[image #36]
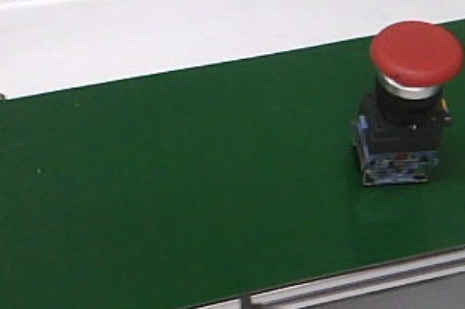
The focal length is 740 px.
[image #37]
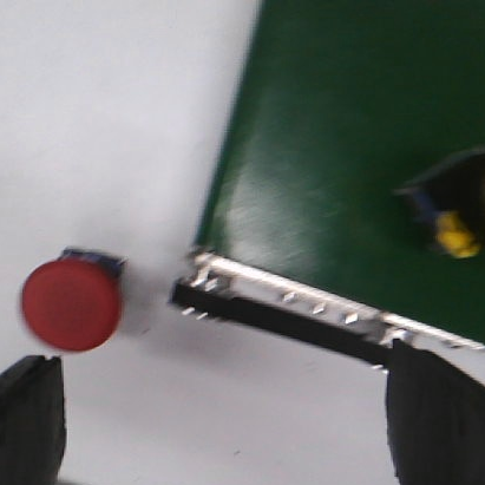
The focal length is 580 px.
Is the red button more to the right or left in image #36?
right
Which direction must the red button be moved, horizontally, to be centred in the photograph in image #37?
right
